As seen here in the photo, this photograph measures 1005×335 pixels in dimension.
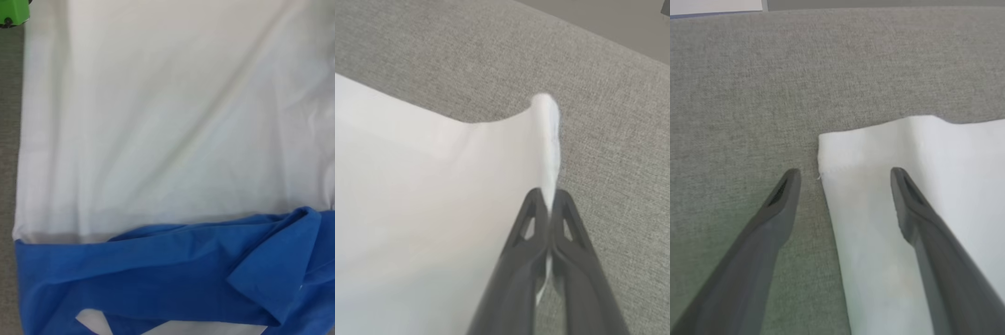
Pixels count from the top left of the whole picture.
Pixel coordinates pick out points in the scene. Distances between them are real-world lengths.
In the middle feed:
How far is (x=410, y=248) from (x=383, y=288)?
0.018 metres

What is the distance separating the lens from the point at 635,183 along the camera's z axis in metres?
0.138

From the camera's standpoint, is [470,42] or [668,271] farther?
[470,42]

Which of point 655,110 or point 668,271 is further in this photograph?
point 655,110

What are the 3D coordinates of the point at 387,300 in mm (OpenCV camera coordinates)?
(-46, 53, 135)

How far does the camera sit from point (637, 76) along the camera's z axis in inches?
6.22

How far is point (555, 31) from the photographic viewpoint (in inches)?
6.60

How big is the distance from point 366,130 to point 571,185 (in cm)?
10.2

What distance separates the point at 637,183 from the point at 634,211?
0.013 meters

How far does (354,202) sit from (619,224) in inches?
4.60

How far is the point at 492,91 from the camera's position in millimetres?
153

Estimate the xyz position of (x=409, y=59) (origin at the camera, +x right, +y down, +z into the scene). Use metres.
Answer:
(-0.044, -0.051, 0.159)

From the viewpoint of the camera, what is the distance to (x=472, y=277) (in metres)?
0.136

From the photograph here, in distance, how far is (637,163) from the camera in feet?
0.463

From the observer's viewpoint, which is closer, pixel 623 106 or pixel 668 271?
pixel 668 271

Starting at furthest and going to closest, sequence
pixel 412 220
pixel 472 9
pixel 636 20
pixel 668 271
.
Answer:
pixel 636 20
pixel 472 9
pixel 412 220
pixel 668 271

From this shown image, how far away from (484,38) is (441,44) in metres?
0.022

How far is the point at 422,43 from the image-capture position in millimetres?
163

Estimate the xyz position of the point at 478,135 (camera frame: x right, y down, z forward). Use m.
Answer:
(-0.011, -0.015, 0.154)

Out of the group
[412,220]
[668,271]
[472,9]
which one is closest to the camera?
[668,271]

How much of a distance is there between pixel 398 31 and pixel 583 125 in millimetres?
102

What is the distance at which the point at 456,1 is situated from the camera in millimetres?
175

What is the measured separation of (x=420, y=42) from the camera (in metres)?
0.163
